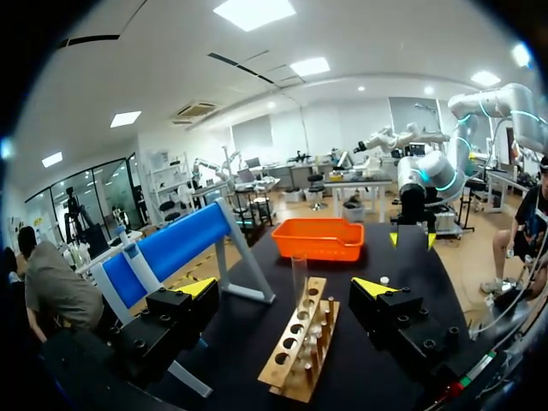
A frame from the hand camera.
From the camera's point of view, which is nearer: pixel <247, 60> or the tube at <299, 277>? the tube at <299, 277>
